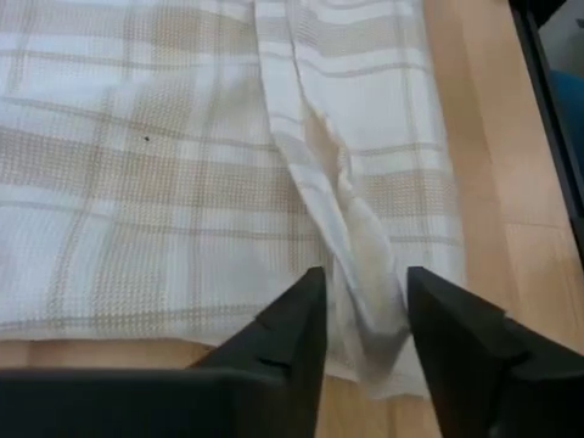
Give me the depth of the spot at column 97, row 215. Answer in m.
0.139

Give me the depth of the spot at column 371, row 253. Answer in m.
0.129

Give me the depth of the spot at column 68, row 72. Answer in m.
0.157

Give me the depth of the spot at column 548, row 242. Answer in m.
0.183

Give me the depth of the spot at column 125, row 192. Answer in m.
0.144

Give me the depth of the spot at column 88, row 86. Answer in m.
0.157

